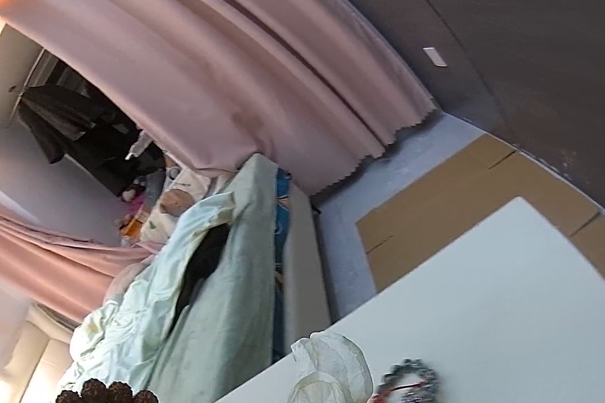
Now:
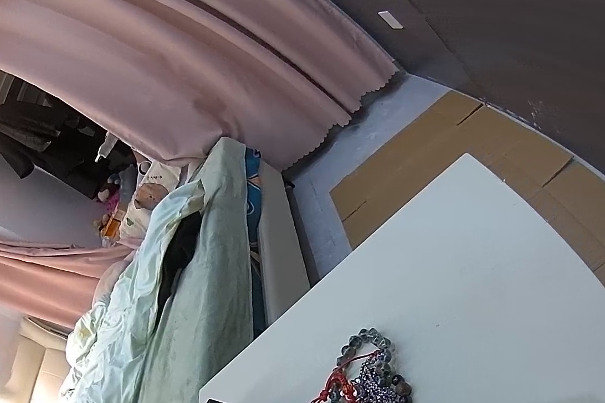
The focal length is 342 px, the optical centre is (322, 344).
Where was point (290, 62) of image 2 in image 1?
[331, 88]
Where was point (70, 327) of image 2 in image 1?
[78, 321]
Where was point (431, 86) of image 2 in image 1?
[466, 128]
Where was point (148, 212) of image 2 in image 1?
[172, 218]
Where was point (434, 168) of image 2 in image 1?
[462, 209]
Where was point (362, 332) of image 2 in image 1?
[406, 362]
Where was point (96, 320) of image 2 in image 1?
[106, 318]
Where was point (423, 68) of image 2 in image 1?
[460, 108]
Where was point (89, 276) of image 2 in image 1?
[104, 273]
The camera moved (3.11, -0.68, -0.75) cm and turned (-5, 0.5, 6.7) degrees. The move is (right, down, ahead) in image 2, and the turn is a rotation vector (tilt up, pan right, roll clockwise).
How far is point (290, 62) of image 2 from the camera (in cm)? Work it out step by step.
Match in image 1: (331, 88)
Lens distortion: too large to triangulate
Depth by eye ≈ 111.3 cm
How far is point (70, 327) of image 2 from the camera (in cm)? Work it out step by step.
Match in image 1: (78, 321)
Lens distortion: too large to triangulate
Depth by eye ≈ 203.6 cm
